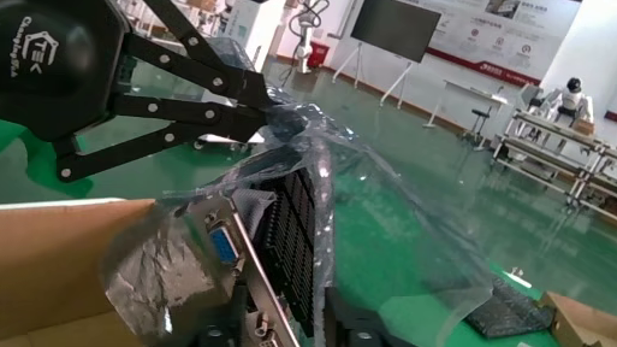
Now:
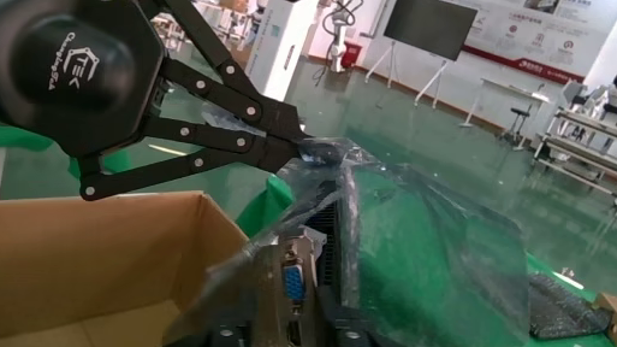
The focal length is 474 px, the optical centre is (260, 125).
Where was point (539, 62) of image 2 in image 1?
[499, 65]
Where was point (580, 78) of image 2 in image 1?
[537, 82]
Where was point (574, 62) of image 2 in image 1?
[531, 65]
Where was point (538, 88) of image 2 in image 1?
[497, 90]
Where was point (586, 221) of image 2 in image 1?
[540, 218]
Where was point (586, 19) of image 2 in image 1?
[543, 25]
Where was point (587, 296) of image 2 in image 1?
[533, 295]
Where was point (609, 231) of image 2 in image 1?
[561, 229]
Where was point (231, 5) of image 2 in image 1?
[199, 4]
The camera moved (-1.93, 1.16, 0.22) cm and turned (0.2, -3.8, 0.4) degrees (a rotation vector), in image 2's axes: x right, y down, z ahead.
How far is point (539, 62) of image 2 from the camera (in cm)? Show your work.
Same point in image 1: (499, 65)
Lens distortion: small
With the camera's turn undone = (499, 65) rotated by (-0.2, 3.8, -0.4) degrees = (539, 63)
Shift in y = 63 - 62 = 1 px, too small to triangulate
Depth by eye: about 698.9 cm
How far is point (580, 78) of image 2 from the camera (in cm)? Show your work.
Same point in image 1: (537, 82)
Lens distortion: small
With the camera's turn undone = (537, 82) rotated by (-0.2, 3.8, -0.4) degrees = (581, 80)
Shift in y = 80 - 78 = 2 px, too small to triangulate
Depth by eye: about 672.1 cm
